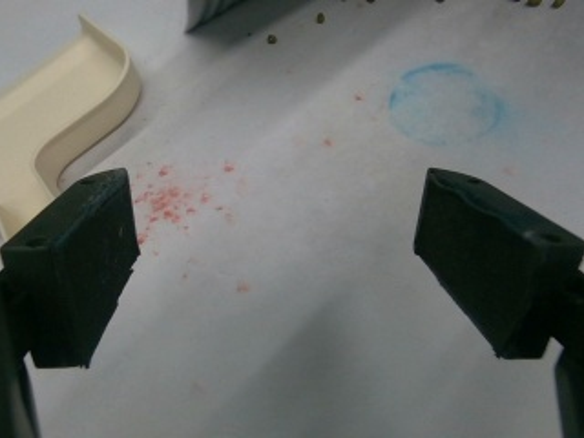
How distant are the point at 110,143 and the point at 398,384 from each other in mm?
172

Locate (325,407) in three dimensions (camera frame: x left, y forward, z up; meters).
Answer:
(-0.010, 0.124, -0.059)

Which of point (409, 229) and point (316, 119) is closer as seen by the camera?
point (409, 229)

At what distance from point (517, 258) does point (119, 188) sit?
0.288ft

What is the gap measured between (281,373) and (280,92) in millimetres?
133

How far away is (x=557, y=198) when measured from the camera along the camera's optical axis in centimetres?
14.9

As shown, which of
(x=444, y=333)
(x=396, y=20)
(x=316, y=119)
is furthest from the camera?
(x=396, y=20)

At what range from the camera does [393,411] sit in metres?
0.12

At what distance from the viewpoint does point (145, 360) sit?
0.14m

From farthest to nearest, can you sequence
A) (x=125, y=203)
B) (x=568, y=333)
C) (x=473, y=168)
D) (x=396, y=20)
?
(x=396, y=20), (x=473, y=168), (x=125, y=203), (x=568, y=333)

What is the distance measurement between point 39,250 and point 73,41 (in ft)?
0.80

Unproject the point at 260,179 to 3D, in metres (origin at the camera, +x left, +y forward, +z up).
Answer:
(0.014, 0.172, 0.017)

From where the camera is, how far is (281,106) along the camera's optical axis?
19.2cm

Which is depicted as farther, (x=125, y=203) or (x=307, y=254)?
(x=307, y=254)

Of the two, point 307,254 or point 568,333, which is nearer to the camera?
point 568,333

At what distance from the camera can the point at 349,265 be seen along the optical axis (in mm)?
147

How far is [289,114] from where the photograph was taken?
0.620 feet

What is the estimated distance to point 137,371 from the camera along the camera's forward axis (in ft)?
0.45

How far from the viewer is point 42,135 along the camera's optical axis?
0.687ft

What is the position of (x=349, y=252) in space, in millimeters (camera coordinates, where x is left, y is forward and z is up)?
(-21, 149, -12)

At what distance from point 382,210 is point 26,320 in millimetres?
123

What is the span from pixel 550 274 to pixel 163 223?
13.8 centimetres

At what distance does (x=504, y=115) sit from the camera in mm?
171
